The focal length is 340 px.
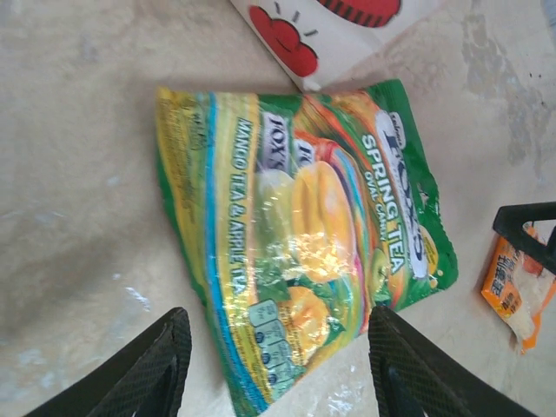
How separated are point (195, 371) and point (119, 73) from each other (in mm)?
127

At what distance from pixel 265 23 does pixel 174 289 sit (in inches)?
5.02

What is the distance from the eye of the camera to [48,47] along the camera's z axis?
125 millimetres

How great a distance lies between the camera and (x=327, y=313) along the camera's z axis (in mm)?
144

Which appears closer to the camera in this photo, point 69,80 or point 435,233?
point 69,80

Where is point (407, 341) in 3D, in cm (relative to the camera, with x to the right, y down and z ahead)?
(2.8, 2.8, 7.1)

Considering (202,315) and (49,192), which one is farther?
(202,315)

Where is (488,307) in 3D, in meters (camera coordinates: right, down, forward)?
(0.169, 0.079, 0.264)

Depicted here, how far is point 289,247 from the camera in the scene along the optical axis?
0.445ft

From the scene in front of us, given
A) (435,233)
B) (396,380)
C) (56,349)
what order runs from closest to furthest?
(396,380), (56,349), (435,233)

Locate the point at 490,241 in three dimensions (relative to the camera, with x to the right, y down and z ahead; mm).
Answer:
(178, 29, 277)

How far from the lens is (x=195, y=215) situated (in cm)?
12.2

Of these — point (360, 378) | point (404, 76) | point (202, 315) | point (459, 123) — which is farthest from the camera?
point (459, 123)

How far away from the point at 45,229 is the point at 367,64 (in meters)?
0.20

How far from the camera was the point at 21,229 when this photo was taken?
0.375 feet

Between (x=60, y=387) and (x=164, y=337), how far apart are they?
0.07m

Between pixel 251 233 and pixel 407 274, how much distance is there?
98 millimetres

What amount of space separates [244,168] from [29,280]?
3.27 inches

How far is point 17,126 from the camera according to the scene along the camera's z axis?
11.7 cm

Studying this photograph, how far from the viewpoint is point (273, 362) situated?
13.2 cm

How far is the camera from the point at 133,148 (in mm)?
137

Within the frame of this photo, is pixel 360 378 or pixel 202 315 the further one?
pixel 360 378

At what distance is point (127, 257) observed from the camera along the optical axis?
0.430 feet
